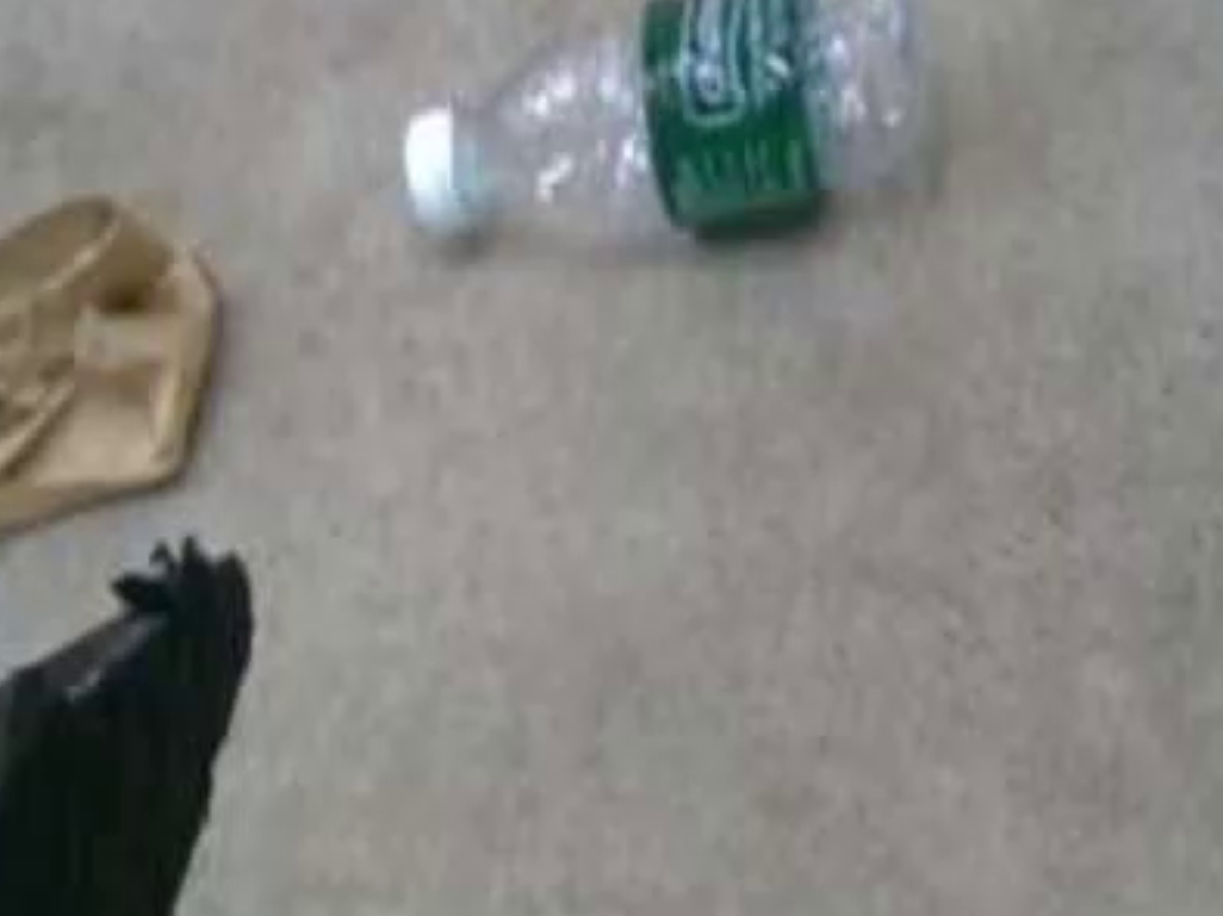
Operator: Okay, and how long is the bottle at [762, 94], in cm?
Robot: 18.3 cm
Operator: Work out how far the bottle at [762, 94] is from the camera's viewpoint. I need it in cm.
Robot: 49.3 cm
